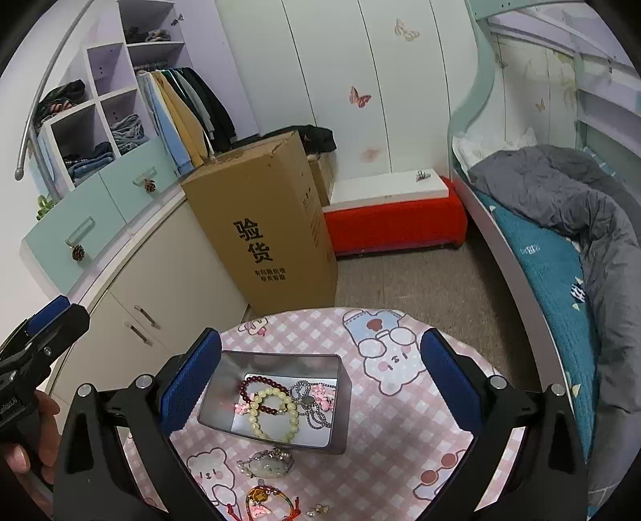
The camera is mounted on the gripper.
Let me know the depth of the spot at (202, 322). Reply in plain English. The spot at (202, 322) lies at roughly 37.6 in from the camera.
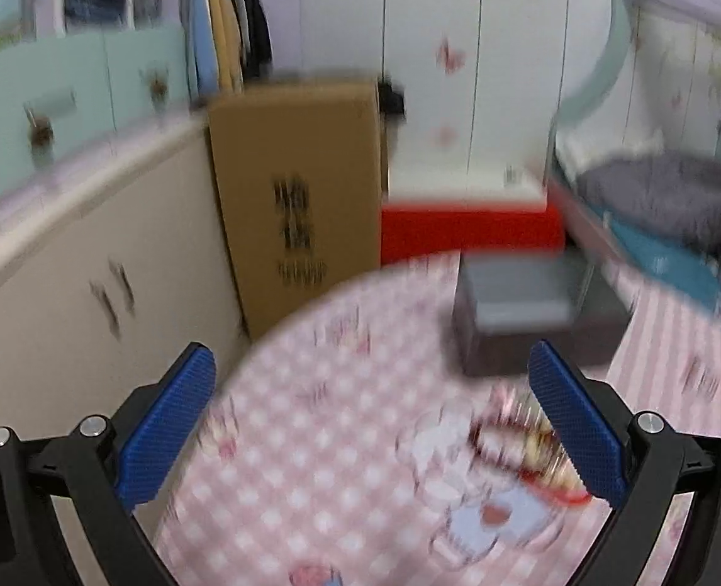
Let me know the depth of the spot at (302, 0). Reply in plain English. The spot at (302, 0) lies at roughly 48.0 in from the camera.
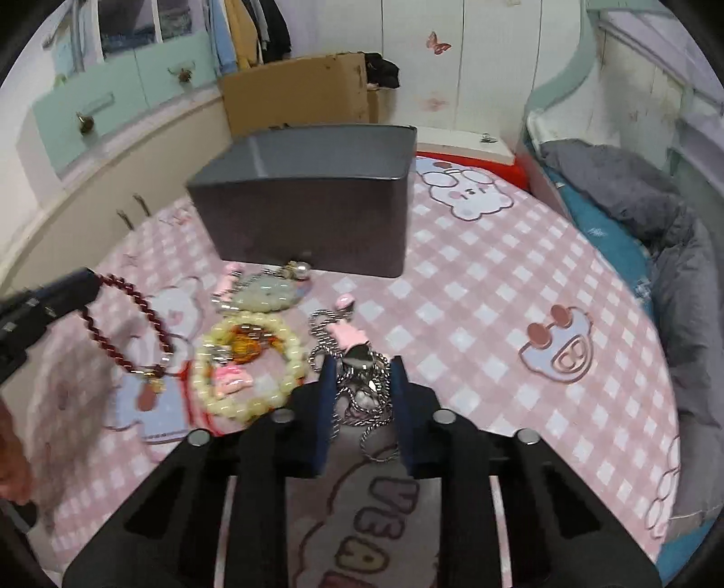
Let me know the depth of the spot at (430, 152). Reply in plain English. The spot at (430, 152) lies at roughly 44.4 in from the camera.
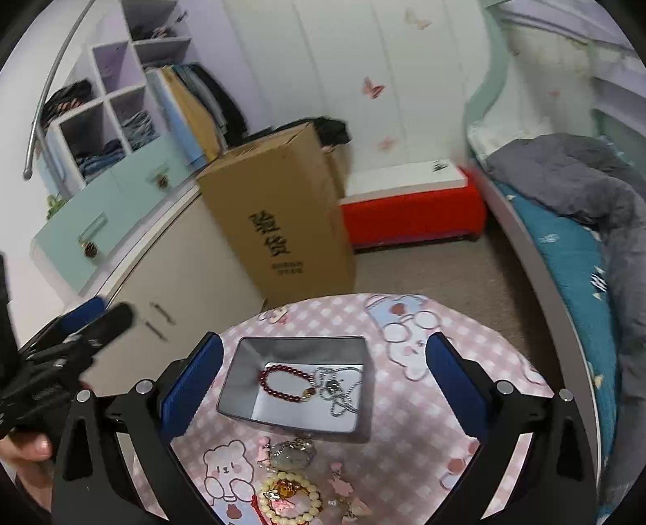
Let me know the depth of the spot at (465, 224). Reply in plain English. The spot at (465, 224) lies at roughly 47.3 in from the camera.
